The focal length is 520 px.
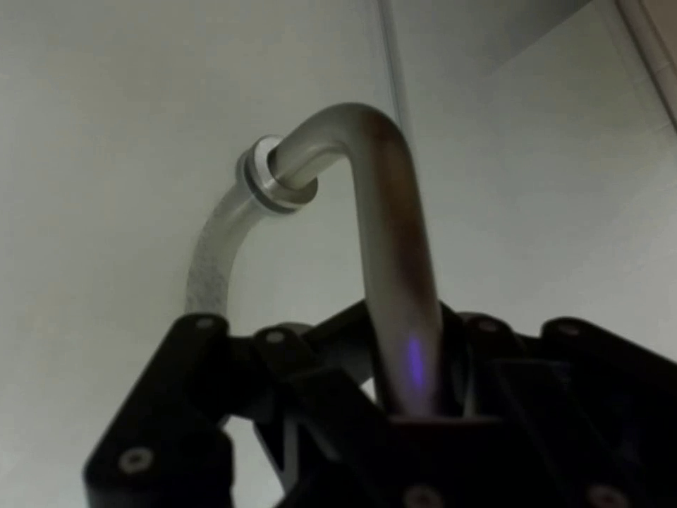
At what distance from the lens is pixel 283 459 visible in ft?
0.380

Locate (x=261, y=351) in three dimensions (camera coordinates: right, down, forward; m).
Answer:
(-0.017, 0.022, 0.115)

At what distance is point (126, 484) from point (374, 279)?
77mm

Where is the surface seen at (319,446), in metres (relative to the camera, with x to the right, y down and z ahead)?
(-0.003, 0.034, 0.092)

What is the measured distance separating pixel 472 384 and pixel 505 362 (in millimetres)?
13

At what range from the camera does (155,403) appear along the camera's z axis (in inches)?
3.81

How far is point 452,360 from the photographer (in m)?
0.132

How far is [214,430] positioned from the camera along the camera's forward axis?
92 mm

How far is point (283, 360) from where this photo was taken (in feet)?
0.371

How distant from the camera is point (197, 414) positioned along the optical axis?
9.4 cm

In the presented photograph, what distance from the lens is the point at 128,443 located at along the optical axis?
0.280 ft

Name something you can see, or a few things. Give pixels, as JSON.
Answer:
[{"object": "handle", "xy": [397, 201]}]

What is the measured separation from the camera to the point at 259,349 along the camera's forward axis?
4.55 inches
